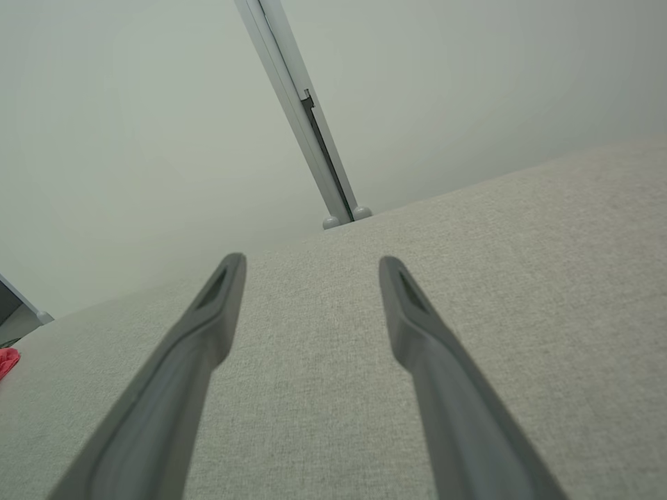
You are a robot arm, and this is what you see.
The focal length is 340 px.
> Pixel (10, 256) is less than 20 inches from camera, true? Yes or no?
No
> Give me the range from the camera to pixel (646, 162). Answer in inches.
12.8 inches
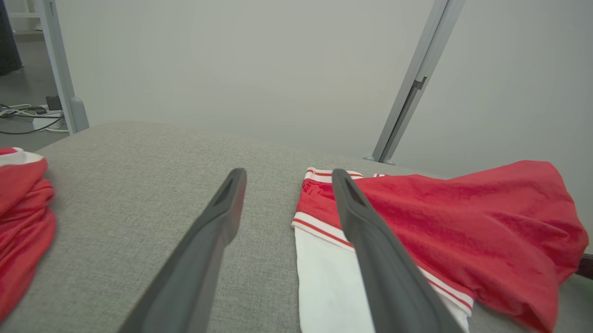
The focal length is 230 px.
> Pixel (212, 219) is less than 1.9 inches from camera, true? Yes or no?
No
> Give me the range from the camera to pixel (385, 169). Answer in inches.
15.5 inches
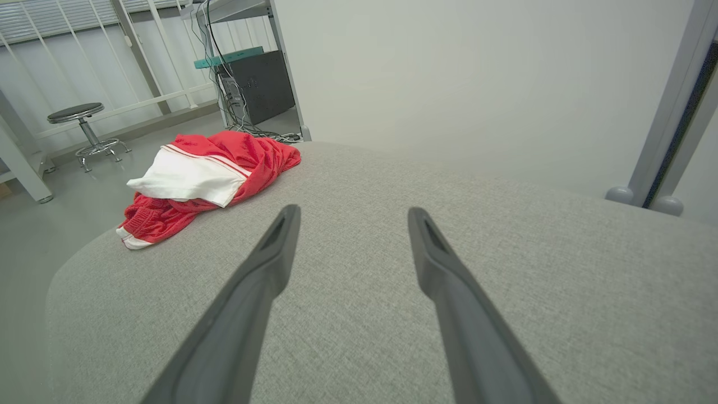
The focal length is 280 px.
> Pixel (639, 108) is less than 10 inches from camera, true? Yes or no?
No
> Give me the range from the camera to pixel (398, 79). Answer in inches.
28.3 inches
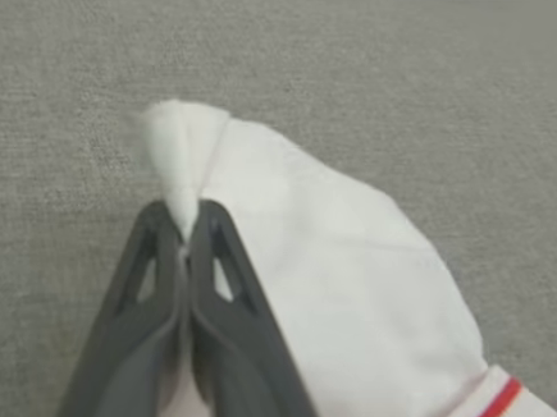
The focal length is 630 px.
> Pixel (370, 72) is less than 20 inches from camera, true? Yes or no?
Yes
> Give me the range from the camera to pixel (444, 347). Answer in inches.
6.7 inches
